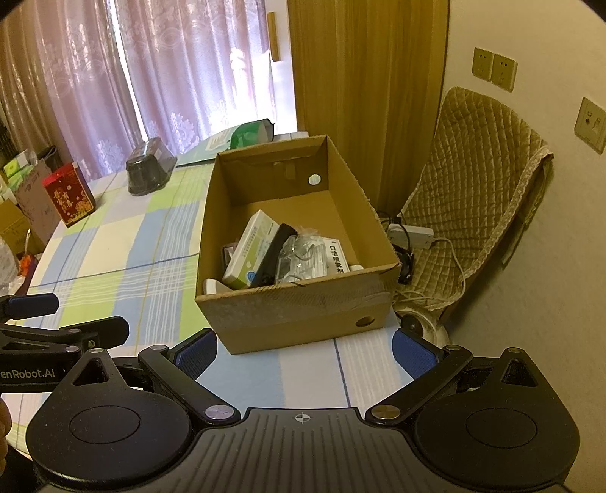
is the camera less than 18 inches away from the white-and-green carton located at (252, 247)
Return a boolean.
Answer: true
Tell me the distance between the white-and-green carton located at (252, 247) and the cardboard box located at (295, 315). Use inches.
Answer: about 4.7 inches
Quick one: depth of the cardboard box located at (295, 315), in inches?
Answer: about 12.0 inches
